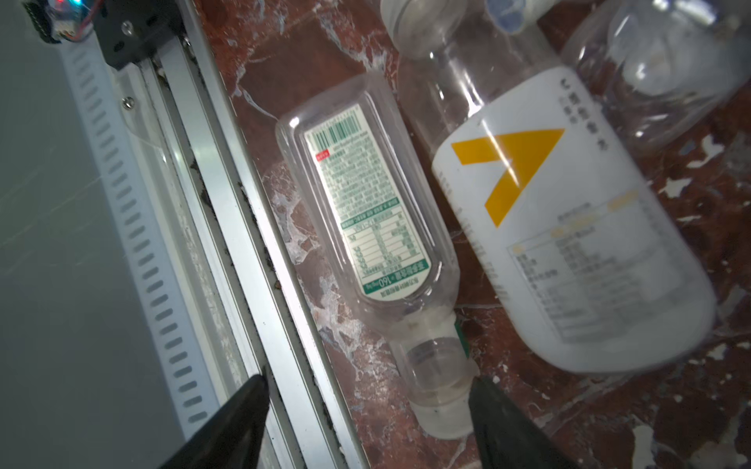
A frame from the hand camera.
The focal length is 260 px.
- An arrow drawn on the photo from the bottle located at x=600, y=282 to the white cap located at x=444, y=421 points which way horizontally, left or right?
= left
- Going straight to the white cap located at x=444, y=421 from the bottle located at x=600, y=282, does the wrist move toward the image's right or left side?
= left
